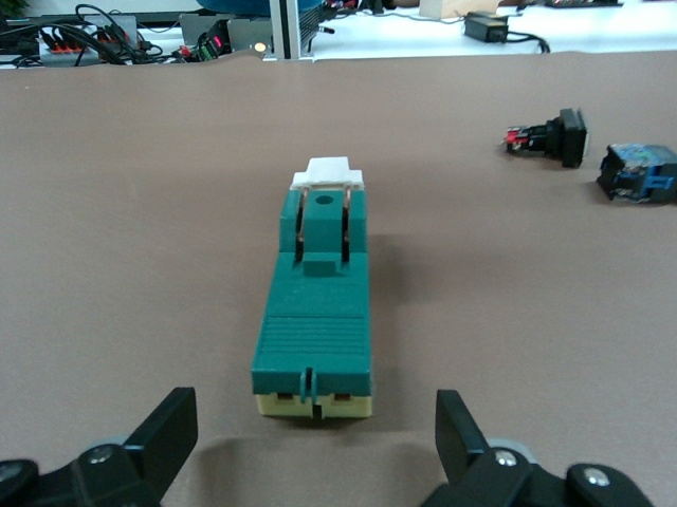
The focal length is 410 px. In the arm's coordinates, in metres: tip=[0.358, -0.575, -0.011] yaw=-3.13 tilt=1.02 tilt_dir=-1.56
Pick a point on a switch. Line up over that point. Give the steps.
Switch: at (315, 307)
Going straight down, the gripper lands at: (316, 412)
Error right in the image ~ 0.000 m
Error up in the image ~ 0.028 m
Image right, in the arm's axes = (cos(yaw), sin(yaw)) = (cos(-3.13), sin(-3.13)) = (-1.000, -0.012)
Image up, in the arm's axes = (-sin(yaw), cos(yaw)) = (0.012, -1.000)
Move = error right * image right + error up * image up = 0.000 * (-1.000, -0.012) + 0.028 * (0.012, -1.000) = (0.000, -0.028) m
Target = tip + move = (0.358, -0.575) + (0.000, -0.028) = (0.358, -0.603) m
Length of the move = sqrt(0.000**2 + (-0.028)**2) = 0.028 m
Lined up before the move (within 0.02 m)? 0.028 >= 0.02, so no
